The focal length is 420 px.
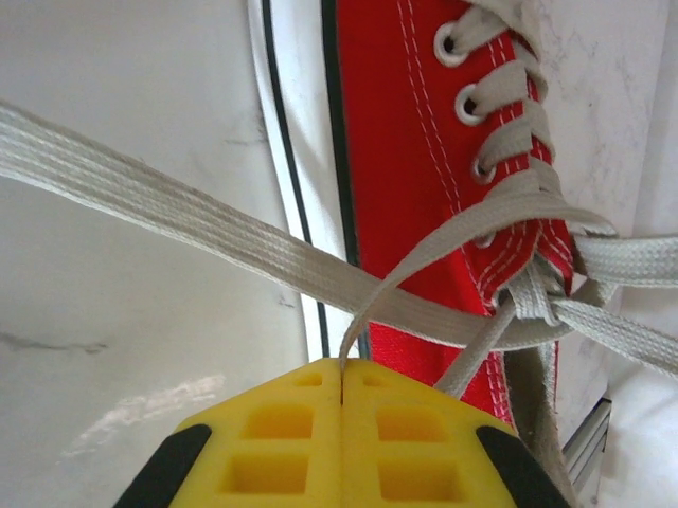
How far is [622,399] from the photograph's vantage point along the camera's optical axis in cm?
58.5

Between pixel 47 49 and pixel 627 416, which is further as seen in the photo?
pixel 627 416

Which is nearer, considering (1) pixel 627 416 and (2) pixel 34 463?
(2) pixel 34 463

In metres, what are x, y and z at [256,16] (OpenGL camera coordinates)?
(-0.020, 0.058, -0.100)

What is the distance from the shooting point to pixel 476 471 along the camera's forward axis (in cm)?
5.4

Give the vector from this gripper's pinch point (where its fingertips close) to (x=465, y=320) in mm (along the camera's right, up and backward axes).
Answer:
(29, 14, -1)

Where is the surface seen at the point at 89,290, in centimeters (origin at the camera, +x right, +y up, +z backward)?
(-5.0, -0.8, -8.3)

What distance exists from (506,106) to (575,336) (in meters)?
0.347

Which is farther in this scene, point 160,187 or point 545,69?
point 545,69

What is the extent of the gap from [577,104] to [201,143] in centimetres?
28.7

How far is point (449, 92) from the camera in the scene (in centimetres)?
10.4

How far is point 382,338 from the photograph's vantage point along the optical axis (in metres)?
0.105

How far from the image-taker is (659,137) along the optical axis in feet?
1.757

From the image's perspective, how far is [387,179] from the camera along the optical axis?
10.4 cm

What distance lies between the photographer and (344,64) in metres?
0.095

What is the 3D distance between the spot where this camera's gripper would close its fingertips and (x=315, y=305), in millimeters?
31

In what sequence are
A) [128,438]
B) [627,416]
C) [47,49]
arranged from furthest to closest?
[627,416] → [128,438] → [47,49]

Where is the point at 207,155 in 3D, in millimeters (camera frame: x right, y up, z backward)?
(-31, 23, -97)

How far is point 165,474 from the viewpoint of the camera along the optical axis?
0.177 feet

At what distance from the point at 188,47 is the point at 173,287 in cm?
5.4

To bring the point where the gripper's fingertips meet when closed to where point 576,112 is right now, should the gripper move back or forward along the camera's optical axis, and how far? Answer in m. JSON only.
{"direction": "forward", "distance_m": 0.193}

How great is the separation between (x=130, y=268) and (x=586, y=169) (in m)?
0.345

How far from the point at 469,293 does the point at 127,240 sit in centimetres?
8.0

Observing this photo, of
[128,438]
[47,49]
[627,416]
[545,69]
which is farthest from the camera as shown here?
[627,416]

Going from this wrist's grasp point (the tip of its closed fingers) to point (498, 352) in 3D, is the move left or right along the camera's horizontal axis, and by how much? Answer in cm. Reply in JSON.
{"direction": "right", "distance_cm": 3.9}

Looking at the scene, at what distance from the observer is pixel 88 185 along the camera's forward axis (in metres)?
0.078
